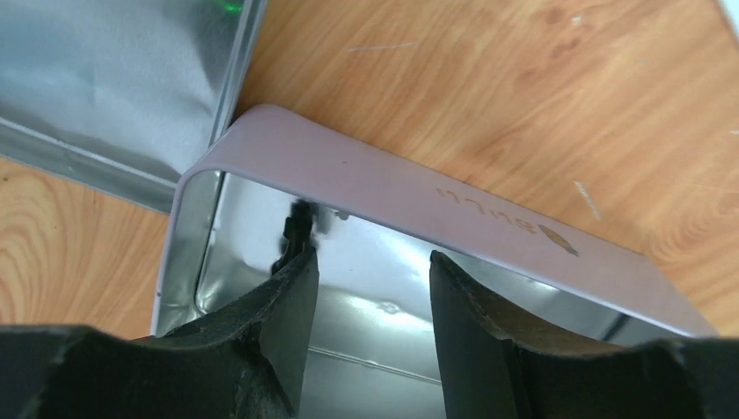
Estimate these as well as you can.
The distance from the camera to point (x=230, y=132) is 11.0 cm.
As far as I can tell, the tin at pixel (x=385, y=188) is 11.3 cm from the camera.
The actual distance between the tin at pixel (x=385, y=188) and point (x=447, y=204) is close to 2.3 cm.
The distance from the camera to point (x=447, y=204) is 12.2 cm.
